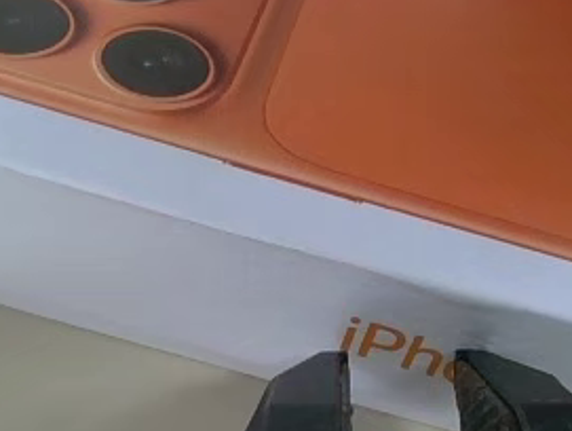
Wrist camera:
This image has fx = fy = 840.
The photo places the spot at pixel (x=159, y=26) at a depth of 11.8 centimeters.
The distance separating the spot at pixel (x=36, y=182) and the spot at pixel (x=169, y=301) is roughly 2.3 centimeters.
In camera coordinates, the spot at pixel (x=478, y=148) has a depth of 11.0 centimeters.
